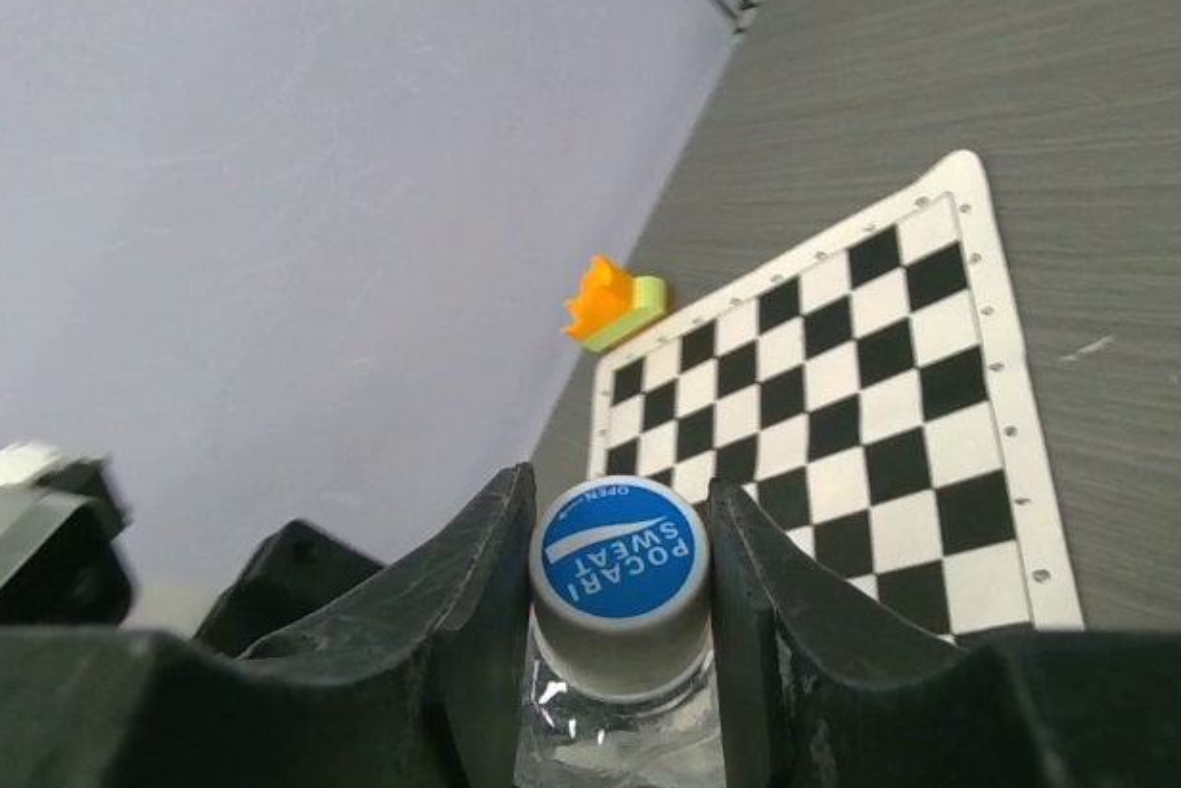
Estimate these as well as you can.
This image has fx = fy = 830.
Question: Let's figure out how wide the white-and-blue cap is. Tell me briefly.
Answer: The white-and-blue cap: about 26 millimetres.

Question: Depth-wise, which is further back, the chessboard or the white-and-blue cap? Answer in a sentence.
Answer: The chessboard is the more distant one.

